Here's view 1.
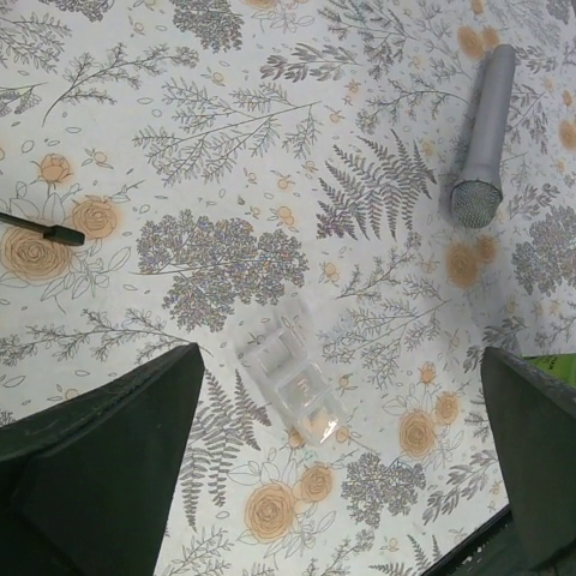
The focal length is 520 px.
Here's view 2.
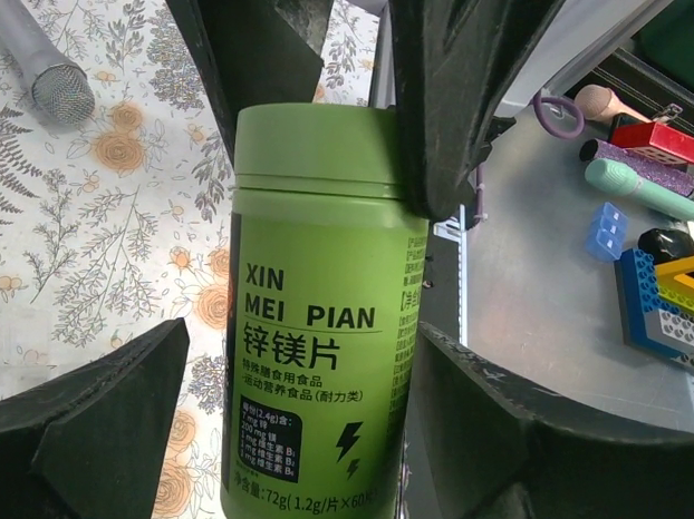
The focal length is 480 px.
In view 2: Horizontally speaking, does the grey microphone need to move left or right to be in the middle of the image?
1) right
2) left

1) right

